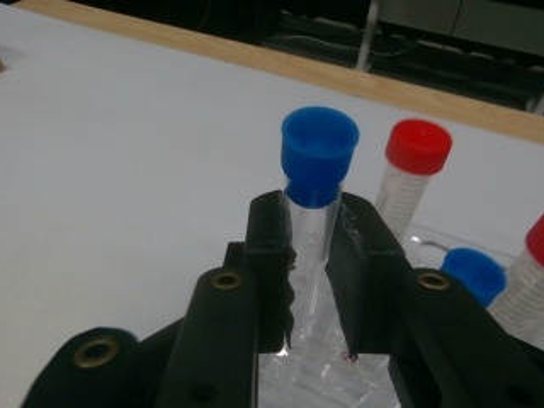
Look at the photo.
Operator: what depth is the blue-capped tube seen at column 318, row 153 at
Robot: 6.7 cm
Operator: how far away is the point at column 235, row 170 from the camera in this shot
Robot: 29.9 cm
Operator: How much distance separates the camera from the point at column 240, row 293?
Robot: 6.7 cm
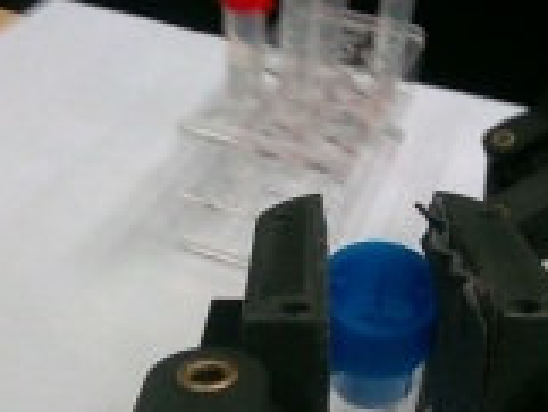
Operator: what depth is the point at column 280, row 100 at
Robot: 36.1 cm
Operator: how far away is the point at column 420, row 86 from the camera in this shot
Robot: 52.4 cm
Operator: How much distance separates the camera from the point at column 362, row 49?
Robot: 41.8 cm
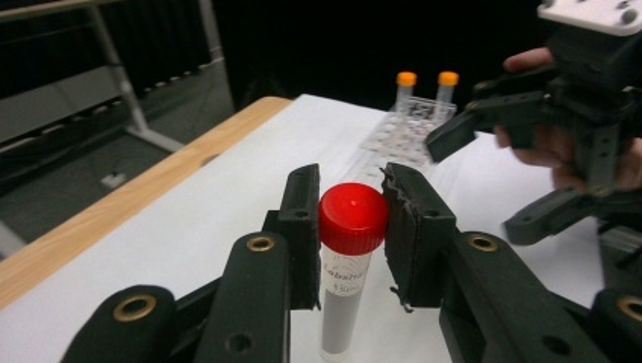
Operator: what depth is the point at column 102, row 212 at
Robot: 44.7 cm
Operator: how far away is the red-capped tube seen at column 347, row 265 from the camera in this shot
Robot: 10.3 cm
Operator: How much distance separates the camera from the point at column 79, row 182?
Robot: 147.9 cm
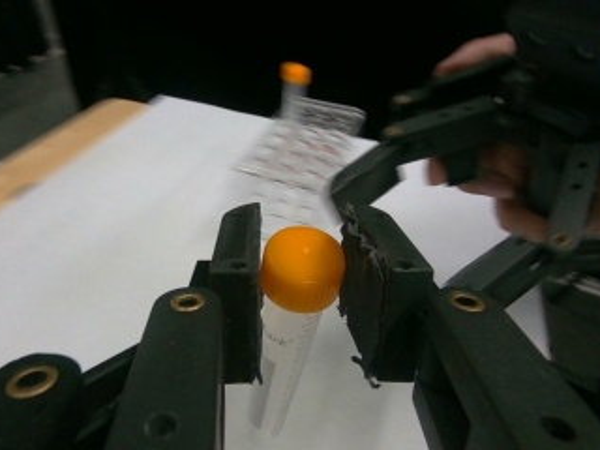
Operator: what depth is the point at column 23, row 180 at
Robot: 44.7 cm
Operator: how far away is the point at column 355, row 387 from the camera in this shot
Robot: 28.1 cm
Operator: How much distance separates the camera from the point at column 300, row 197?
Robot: 40.6 cm
